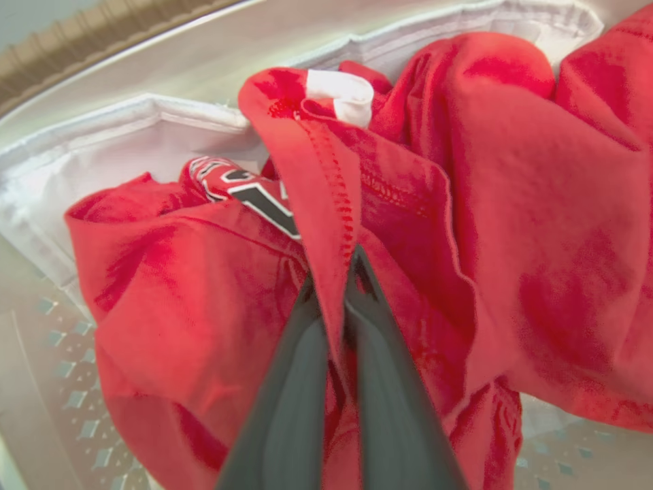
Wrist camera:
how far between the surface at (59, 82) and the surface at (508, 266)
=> distance from the surface at (59, 82) to the surface at (508, 266) is roughly 15.0 centimetres
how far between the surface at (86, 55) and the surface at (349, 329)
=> distance from the surface at (86, 55) to the surface at (349, 329) is roughly 10.8 centimetres
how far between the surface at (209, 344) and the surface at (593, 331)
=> distance from the surface at (209, 344) to the surface at (593, 331) is roughly 11.9 centimetres
